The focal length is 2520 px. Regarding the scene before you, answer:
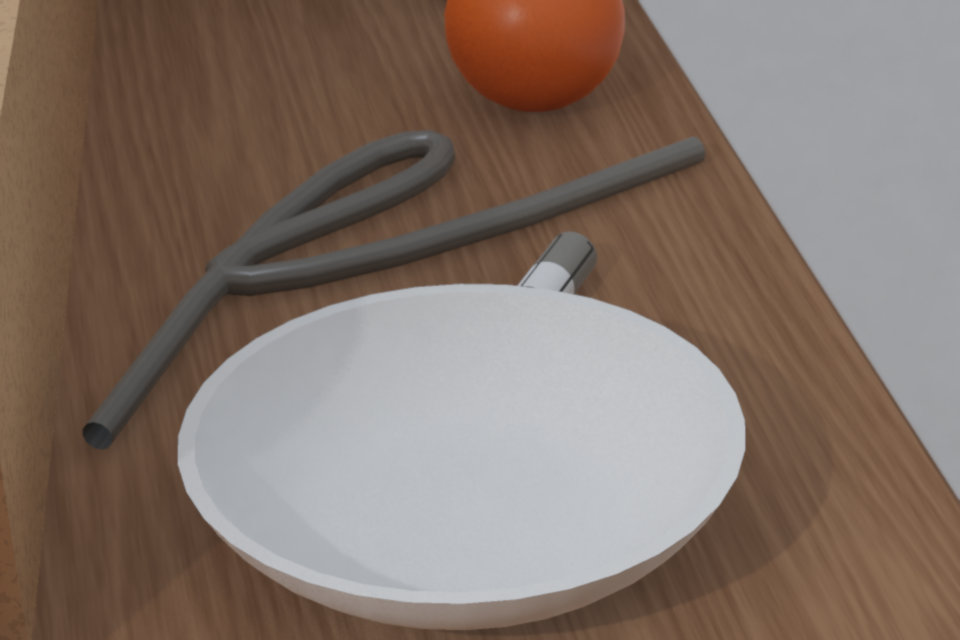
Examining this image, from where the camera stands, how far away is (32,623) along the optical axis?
1.445ft

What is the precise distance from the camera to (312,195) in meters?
0.562

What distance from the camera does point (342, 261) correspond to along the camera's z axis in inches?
21.11

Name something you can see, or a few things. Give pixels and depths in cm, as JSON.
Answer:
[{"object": "bowl", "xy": [461, 453], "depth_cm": 47.6}]

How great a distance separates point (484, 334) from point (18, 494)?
3.99 inches

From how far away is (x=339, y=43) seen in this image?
64.2 centimetres

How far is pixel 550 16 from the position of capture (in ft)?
1.895

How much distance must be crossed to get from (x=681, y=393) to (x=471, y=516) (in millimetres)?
45

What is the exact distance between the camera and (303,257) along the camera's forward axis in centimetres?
54.9

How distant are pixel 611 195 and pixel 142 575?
16.3cm

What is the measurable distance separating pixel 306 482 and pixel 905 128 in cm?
170.9

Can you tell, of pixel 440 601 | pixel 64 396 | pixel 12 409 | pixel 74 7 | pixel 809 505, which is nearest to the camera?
pixel 440 601

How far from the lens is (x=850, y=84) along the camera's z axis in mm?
2193

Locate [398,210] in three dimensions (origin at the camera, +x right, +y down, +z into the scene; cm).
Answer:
(-1.8, -2.5, 56.6)

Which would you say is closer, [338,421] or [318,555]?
[318,555]

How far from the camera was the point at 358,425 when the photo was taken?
480 millimetres

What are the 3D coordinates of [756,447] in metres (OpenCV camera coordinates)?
(0.053, 0.024, 0.482)

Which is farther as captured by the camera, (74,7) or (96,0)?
(96,0)
